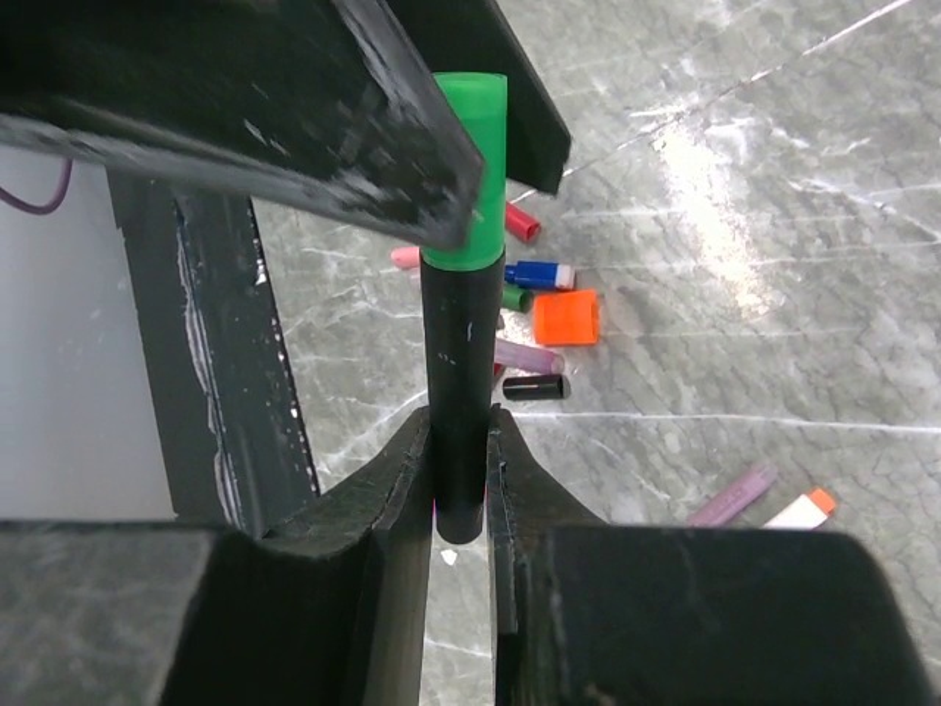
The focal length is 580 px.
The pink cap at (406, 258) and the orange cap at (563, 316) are 10.4 centimeters apart.
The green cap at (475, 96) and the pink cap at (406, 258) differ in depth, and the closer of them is the green cap.
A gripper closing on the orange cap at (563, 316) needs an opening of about 3.2 centimeters.
